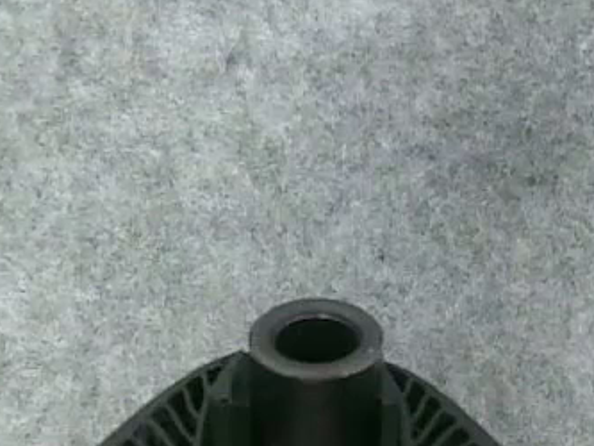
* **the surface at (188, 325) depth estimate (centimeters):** 26.4
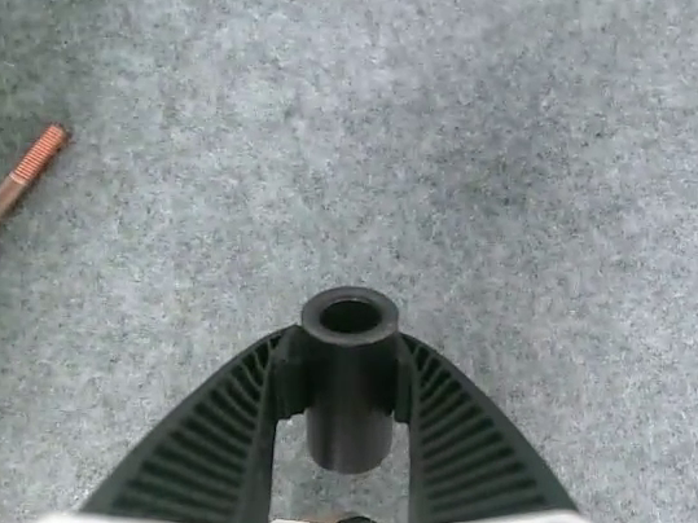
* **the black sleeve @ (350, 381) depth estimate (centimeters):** 11.8
